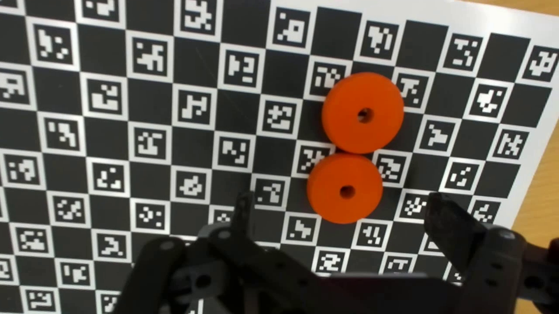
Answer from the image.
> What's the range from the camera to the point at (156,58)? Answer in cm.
roughly 14 cm
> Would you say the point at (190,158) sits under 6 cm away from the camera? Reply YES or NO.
NO
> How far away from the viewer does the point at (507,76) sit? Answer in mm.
roughly 152 mm
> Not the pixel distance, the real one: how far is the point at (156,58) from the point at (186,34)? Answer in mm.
roughly 17 mm
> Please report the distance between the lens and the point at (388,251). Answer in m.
roughly 0.18 m
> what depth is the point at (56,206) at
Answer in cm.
roughly 16 cm
